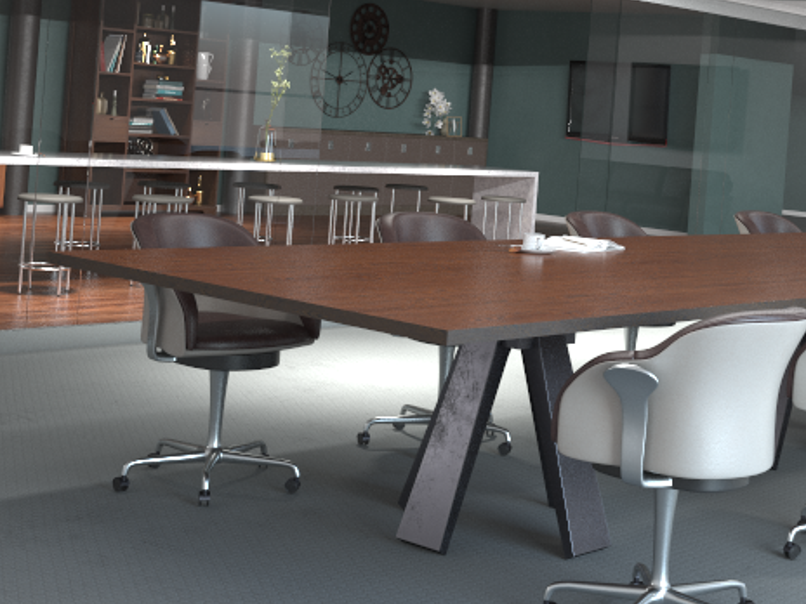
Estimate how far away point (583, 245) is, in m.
5.04
